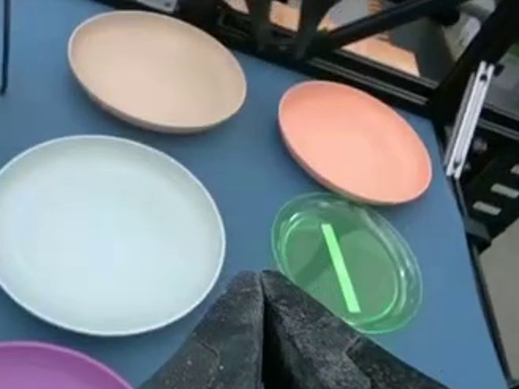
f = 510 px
Q: In a selfie-style mirrored version of this photo, is the purple plate located at (2, 372) on the left side?
Options: yes | no
A: no
Q: Which side edge of the image is the purple plate located at (2, 372) close to, left or right?
Options: left | right
A: left
